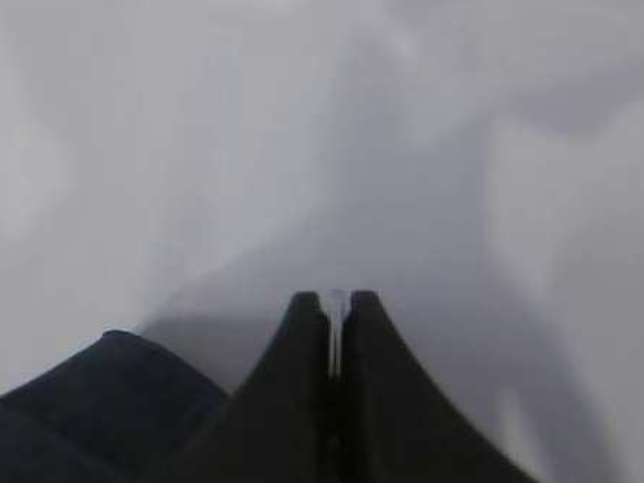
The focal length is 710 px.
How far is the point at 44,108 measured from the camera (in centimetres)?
26.2

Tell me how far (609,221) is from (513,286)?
0.104 ft

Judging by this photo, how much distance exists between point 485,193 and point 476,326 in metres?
0.038

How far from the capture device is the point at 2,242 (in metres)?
0.268

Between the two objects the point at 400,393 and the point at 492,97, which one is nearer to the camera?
the point at 400,393

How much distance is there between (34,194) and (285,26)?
0.365 feet

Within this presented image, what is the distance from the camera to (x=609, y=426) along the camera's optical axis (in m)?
0.195

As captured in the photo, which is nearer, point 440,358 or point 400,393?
point 400,393

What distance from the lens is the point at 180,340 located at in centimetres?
24.1

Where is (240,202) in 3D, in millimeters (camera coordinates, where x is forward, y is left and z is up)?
(233, 27, 13)

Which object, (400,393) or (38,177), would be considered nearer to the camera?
(400,393)

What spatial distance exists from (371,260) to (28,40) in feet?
0.507

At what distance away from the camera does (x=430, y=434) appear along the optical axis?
0.080 meters

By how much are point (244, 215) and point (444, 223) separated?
65mm

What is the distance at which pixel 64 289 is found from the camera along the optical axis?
0.257 m

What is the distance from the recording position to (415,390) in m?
0.089

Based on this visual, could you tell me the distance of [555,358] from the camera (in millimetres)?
199

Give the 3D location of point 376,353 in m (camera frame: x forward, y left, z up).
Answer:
(0.098, -0.007, -0.015)

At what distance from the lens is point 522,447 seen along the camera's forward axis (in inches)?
7.98

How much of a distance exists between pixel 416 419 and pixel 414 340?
13.2 centimetres

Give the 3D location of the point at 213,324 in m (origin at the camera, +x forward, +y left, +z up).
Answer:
(0.236, 0.035, -0.027)
